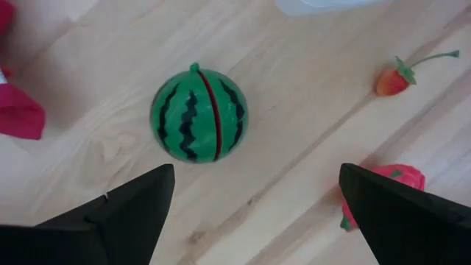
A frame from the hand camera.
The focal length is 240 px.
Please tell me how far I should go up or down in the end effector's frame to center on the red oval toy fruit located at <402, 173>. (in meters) down by 0.038
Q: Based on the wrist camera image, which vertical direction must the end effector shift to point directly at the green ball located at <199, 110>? up
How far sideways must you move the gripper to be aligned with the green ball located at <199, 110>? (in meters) left by 0.031
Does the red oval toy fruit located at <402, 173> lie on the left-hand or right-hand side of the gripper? right
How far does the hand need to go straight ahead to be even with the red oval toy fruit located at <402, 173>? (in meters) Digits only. 0.071
